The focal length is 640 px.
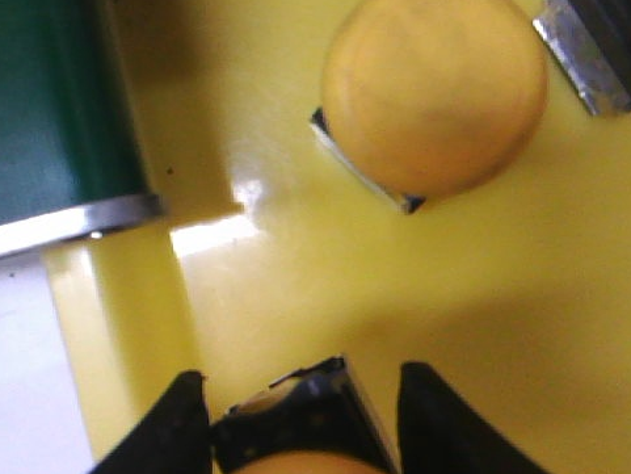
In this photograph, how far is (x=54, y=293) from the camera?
16.0 cm

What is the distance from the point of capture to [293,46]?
186 mm

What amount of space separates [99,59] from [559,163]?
5.00 inches

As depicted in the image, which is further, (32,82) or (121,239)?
(121,239)

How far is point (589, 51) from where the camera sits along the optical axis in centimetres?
16.3

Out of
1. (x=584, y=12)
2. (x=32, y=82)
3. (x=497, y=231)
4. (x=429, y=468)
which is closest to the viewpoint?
(x=429, y=468)

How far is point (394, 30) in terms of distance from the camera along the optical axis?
0.113m

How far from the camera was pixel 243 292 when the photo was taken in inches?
7.32

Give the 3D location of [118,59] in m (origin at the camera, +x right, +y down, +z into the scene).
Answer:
(-0.042, -0.037, 0.136)

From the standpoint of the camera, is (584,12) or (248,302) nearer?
(584,12)

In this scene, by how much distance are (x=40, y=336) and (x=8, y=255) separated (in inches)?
3.32

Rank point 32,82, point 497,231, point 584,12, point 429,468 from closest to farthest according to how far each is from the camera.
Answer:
point 429,468 → point 32,82 → point 584,12 → point 497,231

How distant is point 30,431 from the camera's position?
194 millimetres

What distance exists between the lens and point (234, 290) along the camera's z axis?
0.610 ft

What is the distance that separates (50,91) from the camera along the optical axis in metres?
0.121

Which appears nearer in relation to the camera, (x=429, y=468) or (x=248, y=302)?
(x=429, y=468)

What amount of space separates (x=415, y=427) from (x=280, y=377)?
8.8 centimetres

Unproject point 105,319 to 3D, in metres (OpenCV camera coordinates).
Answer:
(-0.052, 0.020, 0.159)

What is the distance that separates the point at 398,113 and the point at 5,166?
2.90 inches

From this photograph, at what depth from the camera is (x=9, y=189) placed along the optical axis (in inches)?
4.74

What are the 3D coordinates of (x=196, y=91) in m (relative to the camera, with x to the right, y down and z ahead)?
(-0.035, -0.042, 0.187)

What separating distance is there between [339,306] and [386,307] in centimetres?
1.4

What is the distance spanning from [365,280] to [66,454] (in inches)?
4.11
